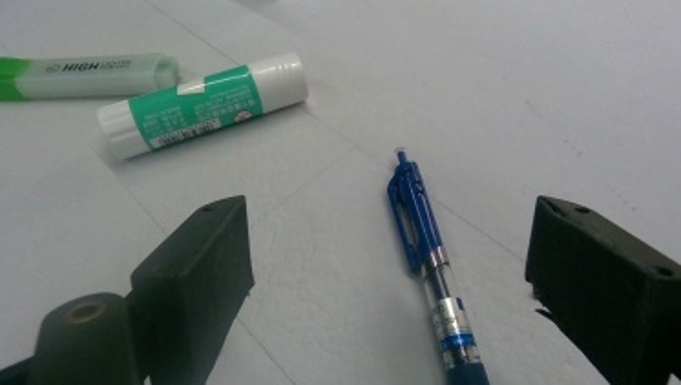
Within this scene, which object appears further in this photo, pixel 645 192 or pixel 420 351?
pixel 645 192

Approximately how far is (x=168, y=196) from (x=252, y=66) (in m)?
0.073

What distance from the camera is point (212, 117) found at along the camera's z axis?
0.190 meters

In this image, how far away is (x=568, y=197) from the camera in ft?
0.564

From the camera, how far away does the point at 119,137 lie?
178mm

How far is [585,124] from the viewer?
19.9cm

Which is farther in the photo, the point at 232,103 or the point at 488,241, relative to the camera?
the point at 232,103

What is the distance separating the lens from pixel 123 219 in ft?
0.568

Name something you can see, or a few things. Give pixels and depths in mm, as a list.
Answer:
- pen (433, 281): 143 mm

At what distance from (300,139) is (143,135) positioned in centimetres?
7.1

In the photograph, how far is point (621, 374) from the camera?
6.7 cm

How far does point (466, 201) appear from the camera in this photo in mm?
172

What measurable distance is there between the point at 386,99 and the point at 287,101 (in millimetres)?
53

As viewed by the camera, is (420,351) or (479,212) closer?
(420,351)

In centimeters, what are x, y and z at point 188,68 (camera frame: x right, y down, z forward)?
(-9.0, -7.4, 23.8)

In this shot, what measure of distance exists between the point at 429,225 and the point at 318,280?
4.8 centimetres

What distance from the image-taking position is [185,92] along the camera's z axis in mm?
185

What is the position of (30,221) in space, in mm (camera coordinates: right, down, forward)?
(-134, 13, 174)
